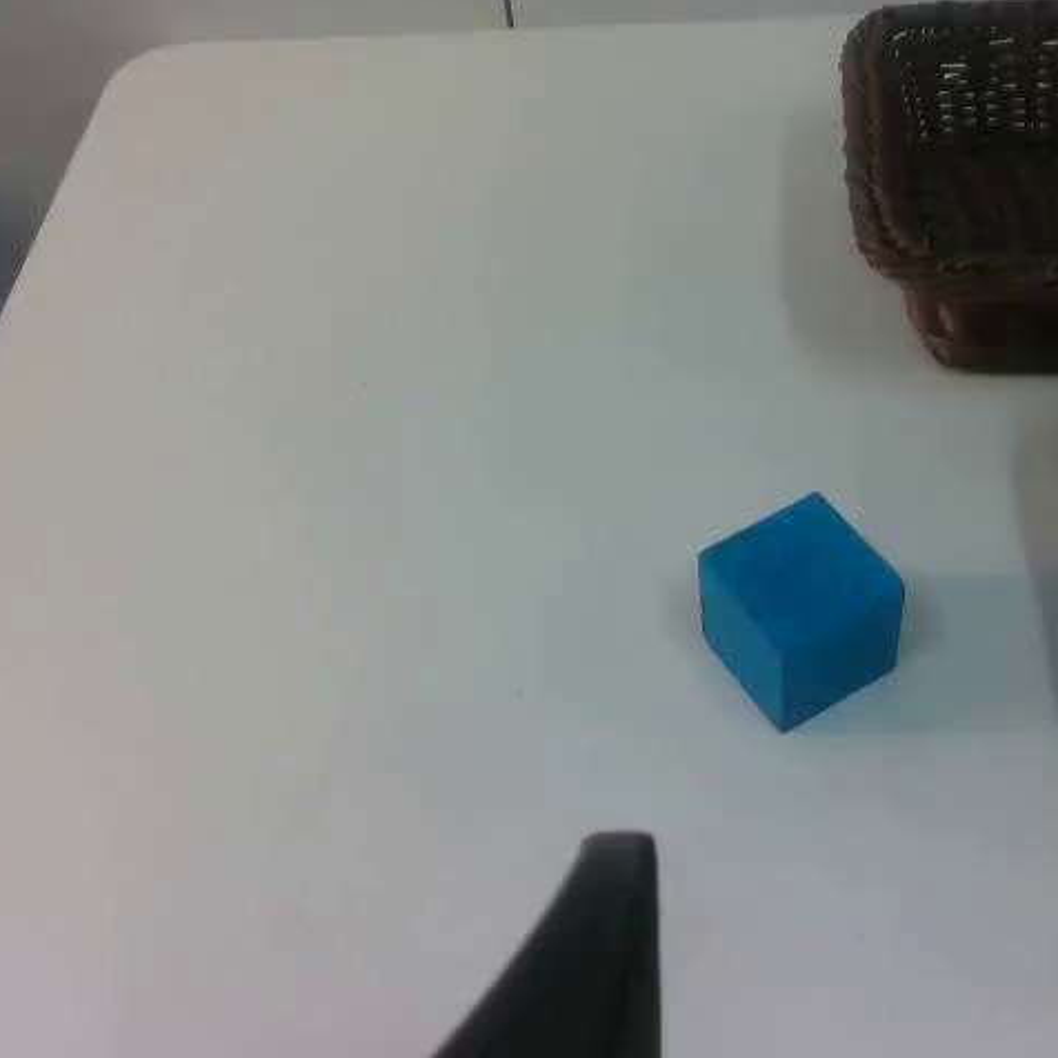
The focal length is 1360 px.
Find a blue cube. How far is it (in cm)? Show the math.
Pixel: (803, 603)
Endpoints: (755, 526), (852, 693)
Size in pixels = sqrt((852 - 755)^2 + (693 - 526)^2) = 193 px
Physical size ≈ 6.5 cm
Distance from the camera = focal length * physical size / size in pixels = 1360 * 6.5 / 193 = 45.8 cm
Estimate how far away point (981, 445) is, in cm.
53.5
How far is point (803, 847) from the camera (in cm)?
42.7
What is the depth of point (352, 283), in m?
0.611
